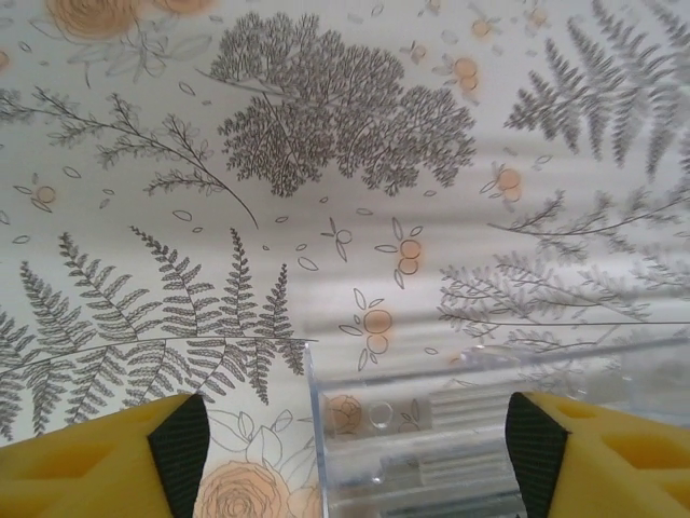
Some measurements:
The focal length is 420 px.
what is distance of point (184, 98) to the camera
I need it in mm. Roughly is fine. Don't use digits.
one hundred ninety-three millimetres
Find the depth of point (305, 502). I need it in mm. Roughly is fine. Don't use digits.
one hundred eighty-one millimetres
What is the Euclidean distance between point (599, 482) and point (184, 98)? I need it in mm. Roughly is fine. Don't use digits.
two hundred four millimetres
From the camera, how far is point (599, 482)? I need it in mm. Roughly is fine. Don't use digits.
sixty millimetres
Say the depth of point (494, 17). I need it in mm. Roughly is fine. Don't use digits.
two hundred fifteen millimetres
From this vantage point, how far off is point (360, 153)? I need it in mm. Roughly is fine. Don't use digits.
one hundred ninety-nine millimetres
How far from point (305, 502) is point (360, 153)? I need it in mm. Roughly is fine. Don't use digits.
one hundred fifty-nine millimetres
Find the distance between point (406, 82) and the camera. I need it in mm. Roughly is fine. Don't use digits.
two hundred six millimetres
